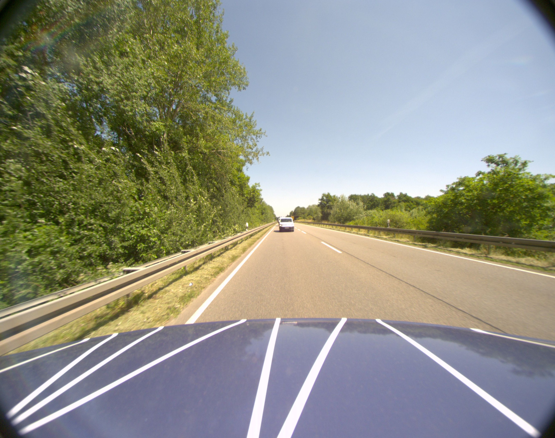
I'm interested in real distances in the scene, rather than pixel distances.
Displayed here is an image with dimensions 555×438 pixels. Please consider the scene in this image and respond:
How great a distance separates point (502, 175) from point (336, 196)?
1664 inches

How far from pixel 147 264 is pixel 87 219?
2131 millimetres

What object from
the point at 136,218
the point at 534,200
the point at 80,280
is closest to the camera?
the point at 80,280

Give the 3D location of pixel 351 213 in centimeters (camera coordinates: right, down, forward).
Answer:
(1510, -149, 4059)

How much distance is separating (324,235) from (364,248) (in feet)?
25.3

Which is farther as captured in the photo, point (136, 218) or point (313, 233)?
point (313, 233)

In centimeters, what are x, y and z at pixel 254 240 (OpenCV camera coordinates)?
(-186, 149, 1516)

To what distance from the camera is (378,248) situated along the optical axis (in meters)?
10.0

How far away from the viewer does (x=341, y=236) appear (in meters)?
17.1

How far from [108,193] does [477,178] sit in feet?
48.5

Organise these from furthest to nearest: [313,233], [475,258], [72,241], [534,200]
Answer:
1. [313,233]
2. [534,200]
3. [475,258]
4. [72,241]

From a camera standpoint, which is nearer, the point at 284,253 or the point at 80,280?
the point at 80,280

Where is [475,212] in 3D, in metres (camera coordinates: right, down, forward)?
(10.93, -0.49, 10.85)

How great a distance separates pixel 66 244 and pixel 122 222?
1.77 m

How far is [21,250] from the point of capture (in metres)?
3.88

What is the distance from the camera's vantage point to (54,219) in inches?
229

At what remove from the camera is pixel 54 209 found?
580 cm

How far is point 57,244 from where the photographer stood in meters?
4.31

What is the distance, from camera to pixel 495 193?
9.31m

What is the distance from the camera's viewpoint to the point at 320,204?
52.7 meters

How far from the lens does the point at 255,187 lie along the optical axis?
31.8 metres

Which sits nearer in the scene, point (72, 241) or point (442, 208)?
point (72, 241)

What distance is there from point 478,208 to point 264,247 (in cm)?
1096
